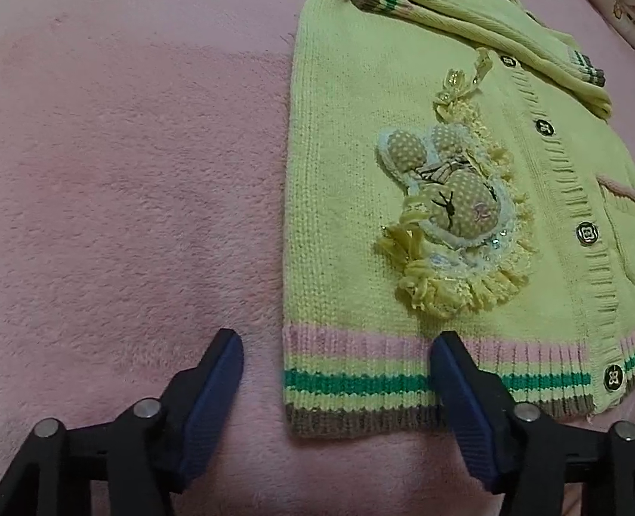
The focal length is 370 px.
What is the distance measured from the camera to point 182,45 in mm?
138

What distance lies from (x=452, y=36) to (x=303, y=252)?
0.650 ft

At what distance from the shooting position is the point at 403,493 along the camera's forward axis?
0.333 ft

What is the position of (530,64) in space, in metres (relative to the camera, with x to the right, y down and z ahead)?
(0.163, -0.149, 0.220)

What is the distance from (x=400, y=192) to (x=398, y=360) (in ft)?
0.195

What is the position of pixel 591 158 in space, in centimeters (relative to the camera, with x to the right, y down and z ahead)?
(19.1, -6.8, 19.8)

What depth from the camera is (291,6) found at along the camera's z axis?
16.9 centimetres

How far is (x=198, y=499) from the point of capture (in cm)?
8.6

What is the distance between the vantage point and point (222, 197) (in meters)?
0.118

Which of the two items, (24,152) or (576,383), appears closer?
(24,152)

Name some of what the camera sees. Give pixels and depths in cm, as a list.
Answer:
- pink bed [67, 176]: 10.5 cm
- yellow cardigan [371, 176]: 12.8 cm

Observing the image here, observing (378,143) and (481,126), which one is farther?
(481,126)

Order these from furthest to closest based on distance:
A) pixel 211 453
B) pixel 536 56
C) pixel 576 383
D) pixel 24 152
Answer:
1. pixel 536 56
2. pixel 576 383
3. pixel 24 152
4. pixel 211 453

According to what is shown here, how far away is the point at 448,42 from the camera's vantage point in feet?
0.641

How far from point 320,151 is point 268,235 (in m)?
0.034

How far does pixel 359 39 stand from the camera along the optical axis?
0.164 meters

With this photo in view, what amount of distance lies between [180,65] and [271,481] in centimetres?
15.8

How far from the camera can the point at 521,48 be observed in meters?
0.213
